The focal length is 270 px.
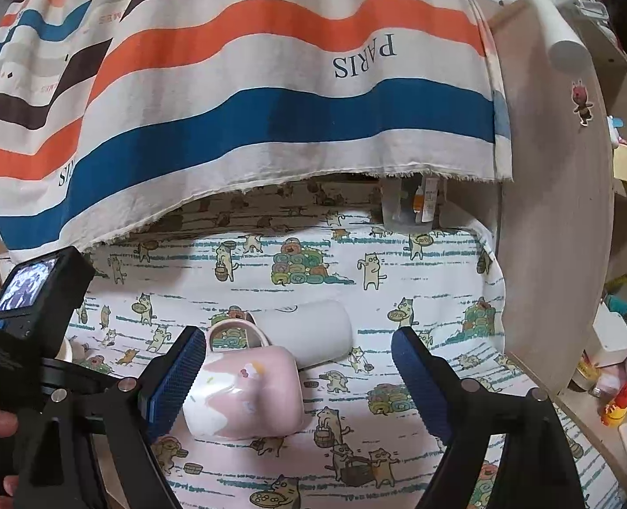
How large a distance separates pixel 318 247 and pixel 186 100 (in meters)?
0.260

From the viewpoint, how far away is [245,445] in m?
0.191

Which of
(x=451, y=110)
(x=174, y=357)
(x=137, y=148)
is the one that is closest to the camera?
(x=174, y=357)

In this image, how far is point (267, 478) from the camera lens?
157 mm

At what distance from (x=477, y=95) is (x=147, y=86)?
0.408 m

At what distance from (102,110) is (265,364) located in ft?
1.092

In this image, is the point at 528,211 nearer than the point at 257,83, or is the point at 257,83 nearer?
the point at 257,83

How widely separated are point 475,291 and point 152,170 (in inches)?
19.10

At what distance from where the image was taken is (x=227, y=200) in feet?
1.592

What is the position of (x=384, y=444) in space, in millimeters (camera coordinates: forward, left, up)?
(193, -66, -171)

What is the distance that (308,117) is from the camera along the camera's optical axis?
304mm

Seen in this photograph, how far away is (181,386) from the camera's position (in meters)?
0.082

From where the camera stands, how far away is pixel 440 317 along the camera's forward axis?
36.1 centimetres

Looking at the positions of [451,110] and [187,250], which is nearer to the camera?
[451,110]

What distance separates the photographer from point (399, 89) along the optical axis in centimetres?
25.8

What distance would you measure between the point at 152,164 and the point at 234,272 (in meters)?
0.179

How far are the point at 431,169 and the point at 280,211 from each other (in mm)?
264

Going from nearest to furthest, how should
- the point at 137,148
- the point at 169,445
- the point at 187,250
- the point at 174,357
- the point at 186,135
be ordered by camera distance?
the point at 174,357
the point at 169,445
the point at 137,148
the point at 186,135
the point at 187,250

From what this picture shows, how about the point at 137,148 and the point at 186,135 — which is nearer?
the point at 137,148

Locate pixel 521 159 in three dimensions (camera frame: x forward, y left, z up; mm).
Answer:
(273, -288, 130)

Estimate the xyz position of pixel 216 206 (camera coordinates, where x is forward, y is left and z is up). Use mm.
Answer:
(474, 179, 90)

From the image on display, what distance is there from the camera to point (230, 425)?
168 millimetres

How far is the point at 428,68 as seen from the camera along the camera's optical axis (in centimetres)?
24.3
